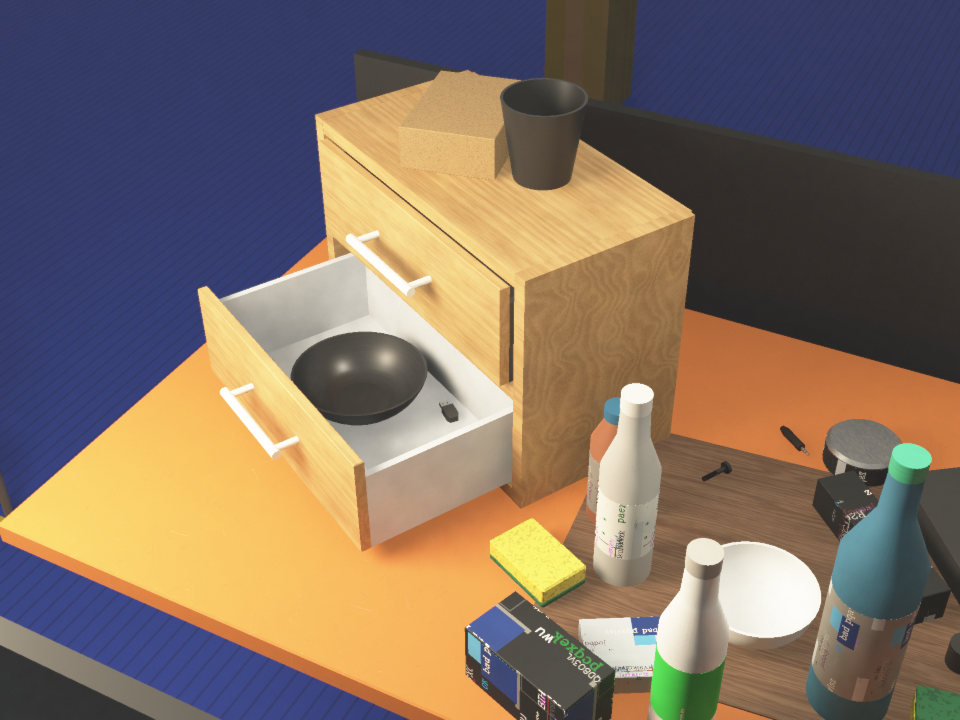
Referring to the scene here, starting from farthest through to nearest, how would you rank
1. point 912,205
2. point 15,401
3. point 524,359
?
point 15,401 > point 912,205 > point 524,359

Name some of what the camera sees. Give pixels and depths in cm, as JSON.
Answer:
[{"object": "plug", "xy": [793, 439], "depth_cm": 145.8}, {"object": "box", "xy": [536, 665], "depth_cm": 112.7}]

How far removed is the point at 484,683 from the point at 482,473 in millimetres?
251

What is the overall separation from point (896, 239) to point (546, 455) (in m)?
0.54

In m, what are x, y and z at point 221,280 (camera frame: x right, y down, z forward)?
(-0.704, -0.216, 3.431)

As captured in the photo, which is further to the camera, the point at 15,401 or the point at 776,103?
the point at 776,103

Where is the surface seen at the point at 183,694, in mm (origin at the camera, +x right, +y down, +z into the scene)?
(-551, 622, 2343)

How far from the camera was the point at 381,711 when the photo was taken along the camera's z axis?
7.577 ft

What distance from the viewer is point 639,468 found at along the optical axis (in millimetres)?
1201

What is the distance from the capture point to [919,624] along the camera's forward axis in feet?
4.10

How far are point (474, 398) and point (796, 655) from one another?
46.2cm

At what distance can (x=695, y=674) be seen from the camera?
3.491 feet

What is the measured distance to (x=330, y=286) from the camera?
1.58 meters

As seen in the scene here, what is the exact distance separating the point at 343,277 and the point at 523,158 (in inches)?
14.25

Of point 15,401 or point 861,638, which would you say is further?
point 15,401

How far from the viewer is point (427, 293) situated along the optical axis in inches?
53.63

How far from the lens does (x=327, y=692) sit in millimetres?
2344

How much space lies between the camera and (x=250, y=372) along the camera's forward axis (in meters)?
1.42
